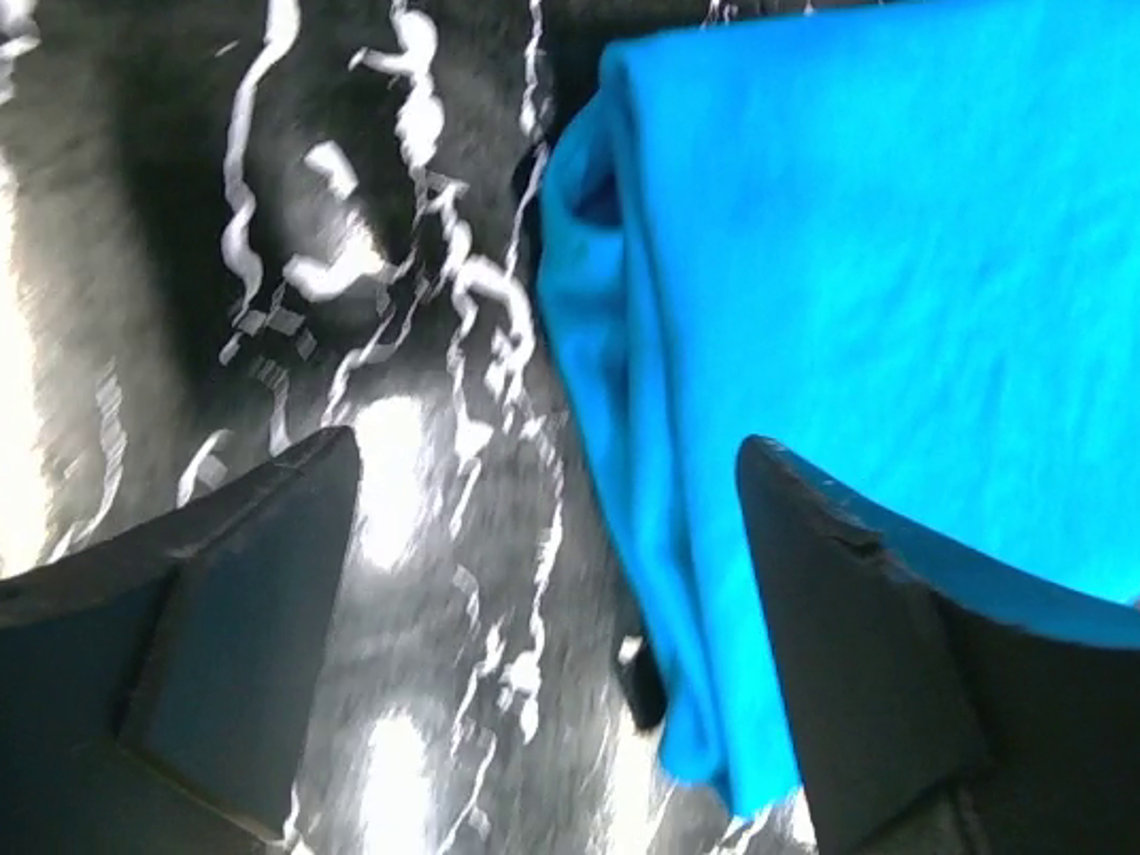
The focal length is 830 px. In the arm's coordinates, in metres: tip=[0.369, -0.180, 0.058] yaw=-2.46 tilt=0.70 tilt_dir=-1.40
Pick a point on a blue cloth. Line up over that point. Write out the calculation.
Blue cloth: pixel (917, 243)
Going straight down, the gripper lands at: (474, 389)
Offset right in the image ≈ 0.100 m
Offset up in the image ≈ 0.033 m
Image right, in the arm's axes = (cos(yaw), sin(yaw)) = (cos(-2.46), sin(-2.46)) = (-0.777, -0.630)
Image up, in the arm's axes = (-sin(yaw), cos(yaw)) = (0.630, -0.777)
Move = offset right × image right + offset up × image up = 0.100 × (-0.777, -0.630) + 0.033 × (0.630, -0.777) = (-0.057, -0.089) m
Goal = tip + move = (0.369, -0.180) + (-0.057, -0.089) = (0.312, -0.269) m
Distance to move = √((-0.057)² + (-0.089)²) = 0.106 m
Lined up already (within 0.02 m)? 0.106 ≥ 0.02, so no
